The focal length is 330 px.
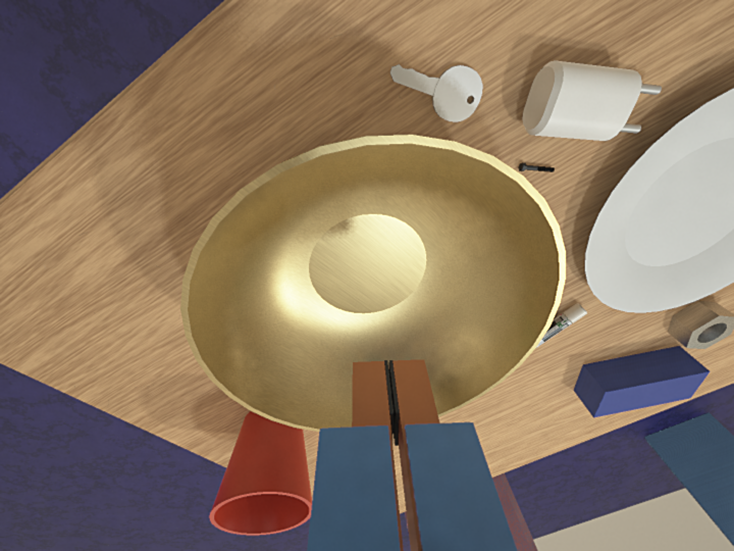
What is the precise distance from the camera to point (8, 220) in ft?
0.60

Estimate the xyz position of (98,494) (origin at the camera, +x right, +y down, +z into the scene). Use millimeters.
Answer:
(-1557, 1267, 1939)

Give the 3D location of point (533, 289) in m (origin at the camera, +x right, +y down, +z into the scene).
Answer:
(0.097, 0.008, 0.196)

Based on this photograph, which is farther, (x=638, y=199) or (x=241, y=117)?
(x=638, y=199)

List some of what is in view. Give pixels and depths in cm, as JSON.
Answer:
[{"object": "bowl", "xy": [372, 277], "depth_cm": 23.1}, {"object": "plug", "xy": [583, 101], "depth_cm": 16.2}, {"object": "cup", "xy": [264, 470], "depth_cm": 24.8}, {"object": "bolt", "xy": [534, 167], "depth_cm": 20.0}, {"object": "key", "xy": [446, 89], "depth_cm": 17.1}, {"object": "nut", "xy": [697, 321], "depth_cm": 28.7}]

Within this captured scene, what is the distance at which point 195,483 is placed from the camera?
2.00 meters

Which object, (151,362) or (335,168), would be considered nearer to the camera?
(335,168)

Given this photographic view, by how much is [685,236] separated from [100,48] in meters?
1.16

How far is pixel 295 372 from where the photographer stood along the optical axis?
0.765ft

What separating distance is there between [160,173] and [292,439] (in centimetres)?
22.3

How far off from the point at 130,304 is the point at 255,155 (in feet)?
0.45

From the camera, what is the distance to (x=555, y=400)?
360mm

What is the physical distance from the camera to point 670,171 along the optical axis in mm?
213

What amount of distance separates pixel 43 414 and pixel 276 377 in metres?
1.97

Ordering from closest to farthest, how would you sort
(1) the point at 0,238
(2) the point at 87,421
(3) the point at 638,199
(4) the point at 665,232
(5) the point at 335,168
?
(5) the point at 335,168
(1) the point at 0,238
(3) the point at 638,199
(4) the point at 665,232
(2) the point at 87,421

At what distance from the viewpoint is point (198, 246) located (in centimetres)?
13.8

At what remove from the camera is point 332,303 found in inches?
9.44

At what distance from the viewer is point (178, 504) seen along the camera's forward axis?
212.7 cm
